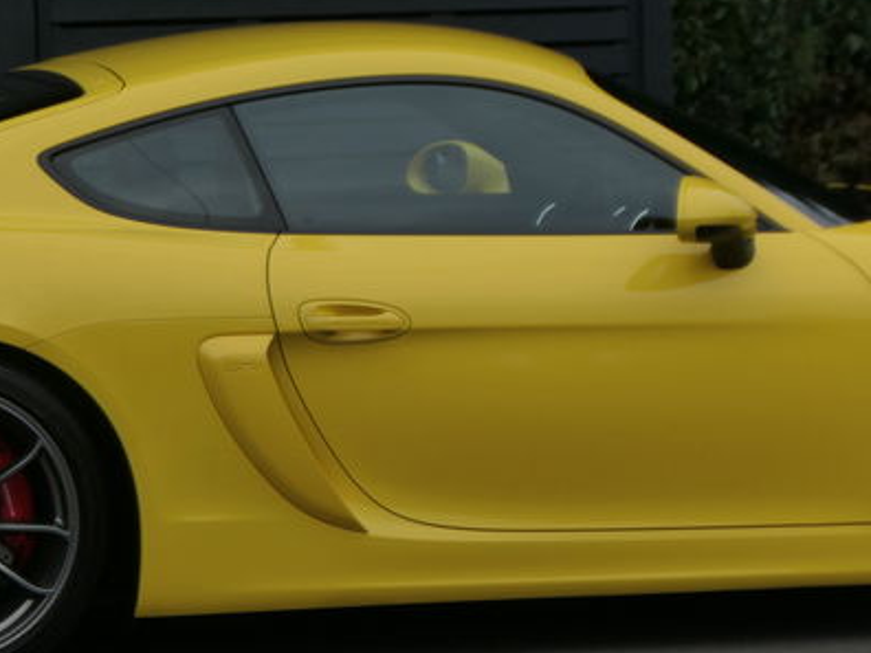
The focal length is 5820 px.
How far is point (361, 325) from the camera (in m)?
11.335
